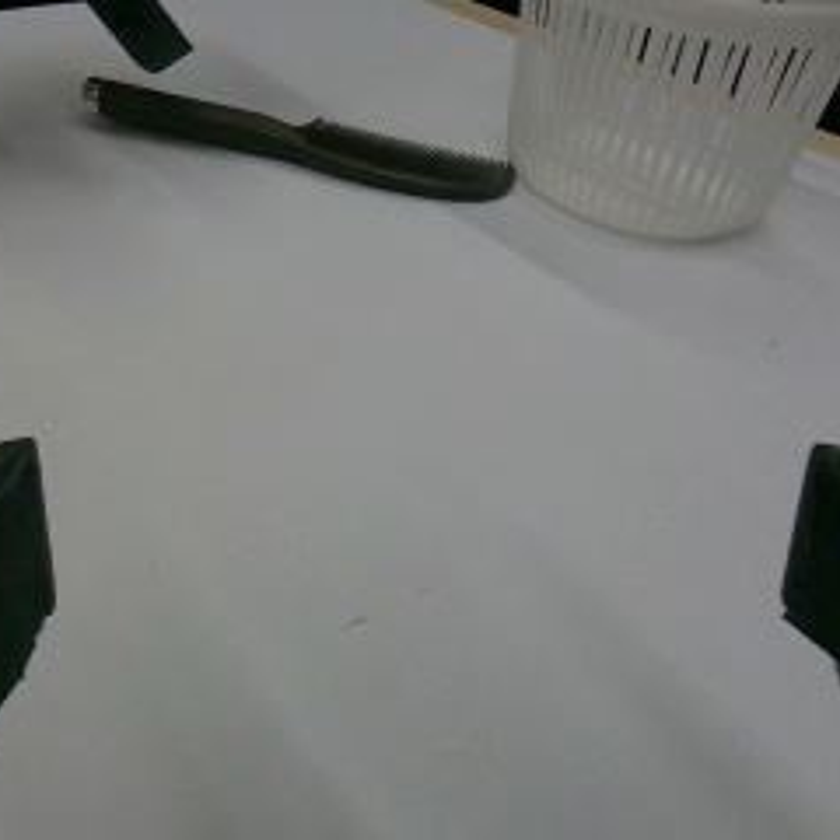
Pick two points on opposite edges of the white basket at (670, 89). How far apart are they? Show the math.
Physical size ≈ 12.1 cm
Edge pixels: (512, 119), (817, 119)
Apparent size = 817 - 512 = 305 px
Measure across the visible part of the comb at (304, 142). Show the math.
Physical size ≈ 22.0 cm
Edge pixels: (82, 91), (505, 189)
Apparent size = sqrt((505 - 82)^2 + (189 - 91)^2) = 434 px
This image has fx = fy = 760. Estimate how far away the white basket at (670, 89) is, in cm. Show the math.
Depth = focal length * physical size / apparent size = 760 * 12.1 / 305 = 30.2 cm
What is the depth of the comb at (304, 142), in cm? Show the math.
Depth = focal length * physical size / apparent size = 760 * 22.0 / 434 = 38.5 cm
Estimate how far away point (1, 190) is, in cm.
33.7
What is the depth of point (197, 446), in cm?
22.4
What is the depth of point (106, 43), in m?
0.49
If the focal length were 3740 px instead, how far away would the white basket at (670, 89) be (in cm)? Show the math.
Depth = focal length * physical size / apparent size = 3740 * 12.1 / 305 = 148.4 cm
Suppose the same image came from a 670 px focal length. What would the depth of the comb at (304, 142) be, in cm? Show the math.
Depth = focal length * physical size / apparent size = 670 * 22.0 / 434 = 34.0 cm
